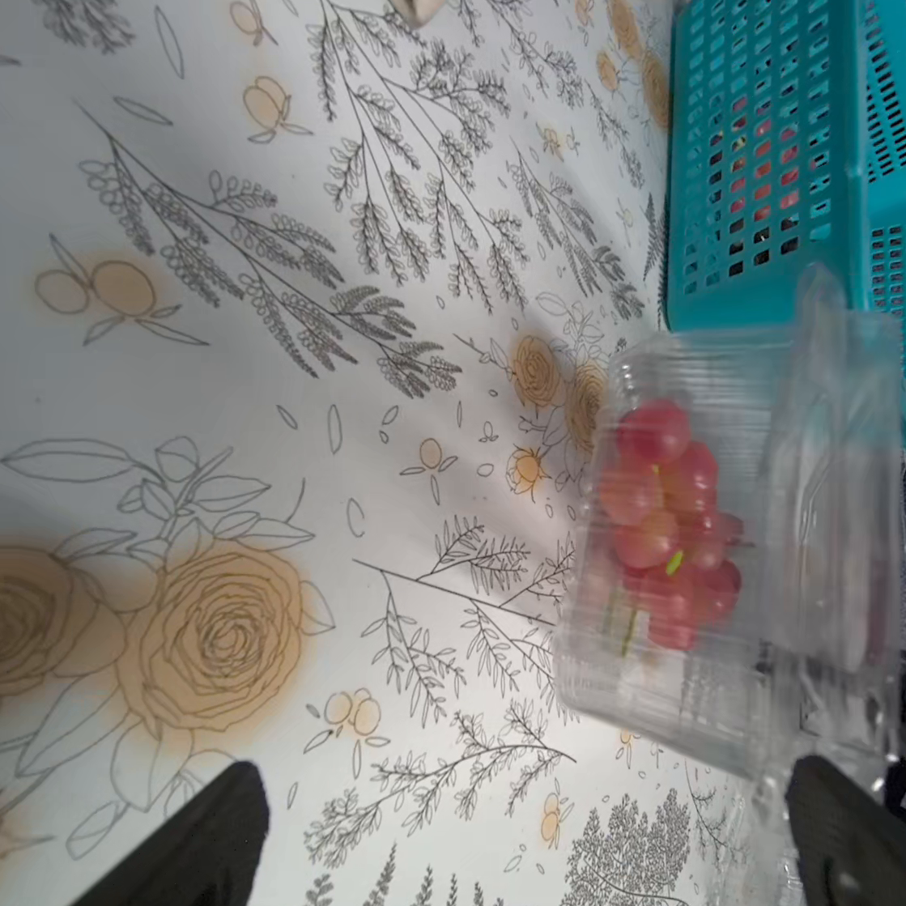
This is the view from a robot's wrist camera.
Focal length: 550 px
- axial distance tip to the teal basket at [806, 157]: 21.5 centimeters.
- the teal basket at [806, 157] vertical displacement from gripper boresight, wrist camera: Up: 9.6 centimeters.
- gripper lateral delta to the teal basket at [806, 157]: Right: 12.8 centimeters.
